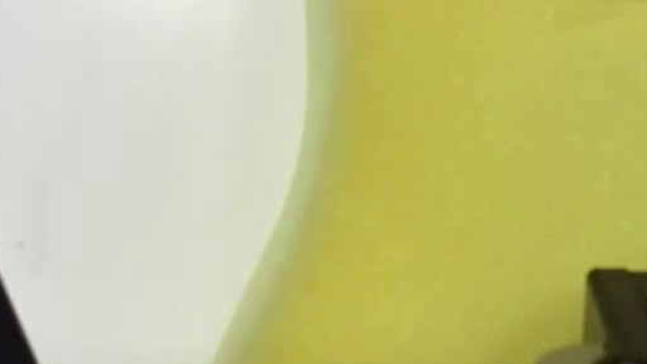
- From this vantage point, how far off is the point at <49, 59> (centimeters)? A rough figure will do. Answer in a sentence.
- Looking through the camera, the point at <49, 59> is about 25 centimeters away.
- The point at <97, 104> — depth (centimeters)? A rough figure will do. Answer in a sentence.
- Measured from the camera, the point at <97, 104> is 25 centimeters away.
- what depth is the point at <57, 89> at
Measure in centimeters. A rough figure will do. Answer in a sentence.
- Relative to the camera, the point at <57, 89> sits at a depth of 25 centimeters.
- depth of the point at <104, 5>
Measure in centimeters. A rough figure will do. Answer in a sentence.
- The point at <104, 5> sits 25 centimeters from the camera.
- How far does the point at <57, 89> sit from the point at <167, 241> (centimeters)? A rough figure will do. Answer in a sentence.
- The 3D distance between the point at <167, 241> and the point at <57, 89> comes to 5 centimeters.
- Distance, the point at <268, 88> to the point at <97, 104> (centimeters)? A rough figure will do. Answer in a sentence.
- The real-world distance between the point at <268, 88> and the point at <97, 104> is approximately 4 centimeters.
